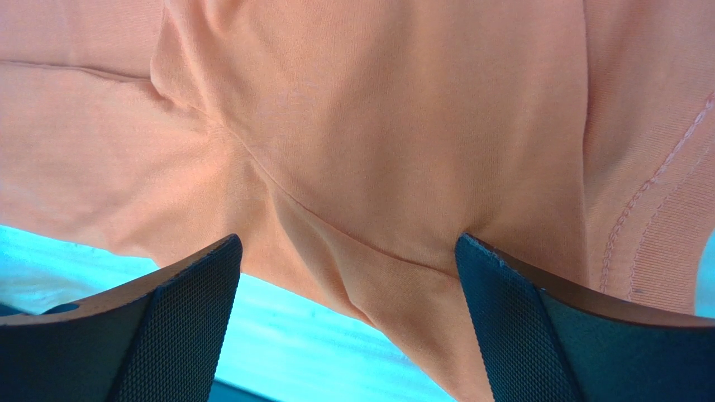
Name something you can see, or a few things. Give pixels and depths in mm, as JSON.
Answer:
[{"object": "seamed cloth", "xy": [378, 183], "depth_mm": 152}]

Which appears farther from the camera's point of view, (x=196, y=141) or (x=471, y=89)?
(x=196, y=141)

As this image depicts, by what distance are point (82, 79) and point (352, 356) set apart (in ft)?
0.688

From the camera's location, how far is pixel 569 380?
7.4cm

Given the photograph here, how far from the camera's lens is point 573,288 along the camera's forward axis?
8.9 centimetres

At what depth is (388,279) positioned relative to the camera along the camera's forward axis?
0.531ft

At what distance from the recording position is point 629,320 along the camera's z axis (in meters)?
0.063

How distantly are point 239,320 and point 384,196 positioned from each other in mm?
125

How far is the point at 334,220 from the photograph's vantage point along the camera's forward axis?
0.530 ft

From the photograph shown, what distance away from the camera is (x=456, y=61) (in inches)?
5.10

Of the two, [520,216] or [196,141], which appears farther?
[196,141]

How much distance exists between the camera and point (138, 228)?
21.3 centimetres

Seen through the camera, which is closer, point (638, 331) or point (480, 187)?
point (638, 331)

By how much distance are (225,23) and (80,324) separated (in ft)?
0.434

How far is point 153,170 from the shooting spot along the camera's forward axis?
7.70 inches

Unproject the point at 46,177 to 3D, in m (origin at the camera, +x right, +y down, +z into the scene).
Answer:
(-0.200, -0.014, 0.232)

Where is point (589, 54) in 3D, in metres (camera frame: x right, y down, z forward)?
(0.077, -0.047, 0.116)
